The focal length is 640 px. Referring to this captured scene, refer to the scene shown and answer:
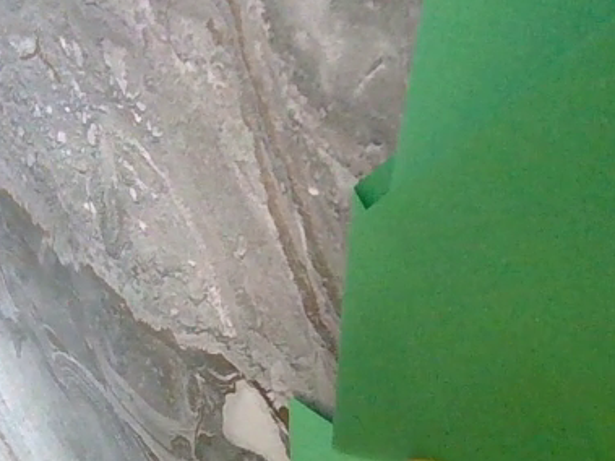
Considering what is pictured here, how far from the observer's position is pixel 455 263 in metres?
0.073

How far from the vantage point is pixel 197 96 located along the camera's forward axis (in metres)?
0.109

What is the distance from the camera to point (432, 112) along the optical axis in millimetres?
72

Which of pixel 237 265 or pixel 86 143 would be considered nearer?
pixel 237 265

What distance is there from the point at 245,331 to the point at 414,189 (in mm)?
53

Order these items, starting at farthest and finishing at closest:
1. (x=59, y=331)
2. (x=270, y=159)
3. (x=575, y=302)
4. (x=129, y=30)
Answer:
1. (x=59, y=331)
2. (x=129, y=30)
3. (x=270, y=159)
4. (x=575, y=302)

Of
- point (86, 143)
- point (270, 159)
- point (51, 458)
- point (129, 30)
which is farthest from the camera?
point (51, 458)

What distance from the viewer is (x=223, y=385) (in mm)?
126

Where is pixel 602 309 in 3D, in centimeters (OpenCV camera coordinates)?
(2.9, 0.8, 6.2)

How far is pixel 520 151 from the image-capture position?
2.52 inches

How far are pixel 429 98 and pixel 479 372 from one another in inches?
1.29

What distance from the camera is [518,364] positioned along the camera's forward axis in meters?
0.070

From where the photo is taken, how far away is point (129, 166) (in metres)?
0.132

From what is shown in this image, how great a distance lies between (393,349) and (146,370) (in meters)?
0.085

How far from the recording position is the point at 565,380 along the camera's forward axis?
67mm

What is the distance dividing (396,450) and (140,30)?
0.085 meters

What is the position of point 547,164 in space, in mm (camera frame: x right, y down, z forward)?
(24, -6, 62)

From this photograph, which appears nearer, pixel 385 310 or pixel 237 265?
pixel 385 310

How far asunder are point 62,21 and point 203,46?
0.050 meters

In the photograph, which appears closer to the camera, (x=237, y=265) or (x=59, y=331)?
(x=237, y=265)

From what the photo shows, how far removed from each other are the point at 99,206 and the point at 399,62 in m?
0.092

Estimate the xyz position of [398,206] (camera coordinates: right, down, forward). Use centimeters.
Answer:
(1.1, -0.3, 7.7)

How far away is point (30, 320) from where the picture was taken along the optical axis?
0.203 metres
